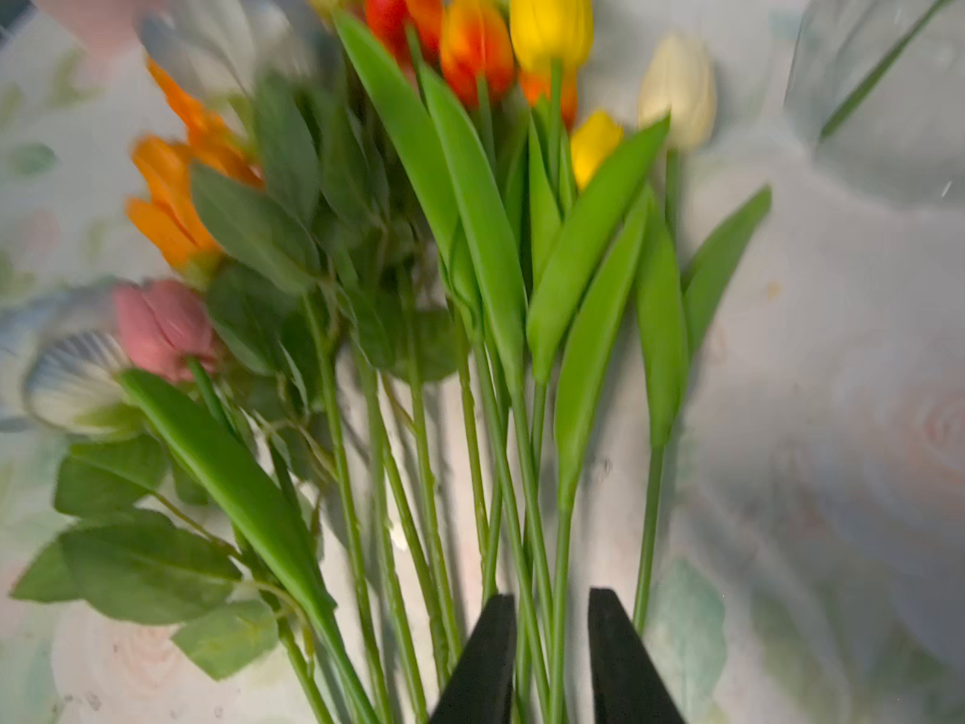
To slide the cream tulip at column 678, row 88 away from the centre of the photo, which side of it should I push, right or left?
Left

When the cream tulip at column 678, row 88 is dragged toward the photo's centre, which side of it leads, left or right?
Left

